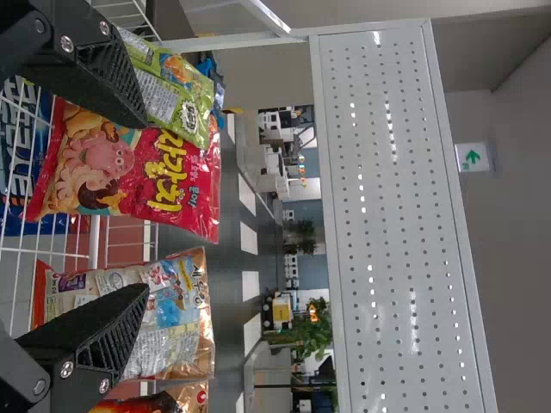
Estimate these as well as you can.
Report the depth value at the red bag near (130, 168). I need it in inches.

Approximately 16.5 inches.

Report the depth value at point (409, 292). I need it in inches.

Approximately 17.5 inches.

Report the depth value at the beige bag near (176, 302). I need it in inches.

Approximately 16.6 inches.

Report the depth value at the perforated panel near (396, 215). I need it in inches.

Approximately 18.4 inches.

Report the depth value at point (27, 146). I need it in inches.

Approximately 17.3 inches.

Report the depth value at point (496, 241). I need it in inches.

Approximately 88.2 inches.

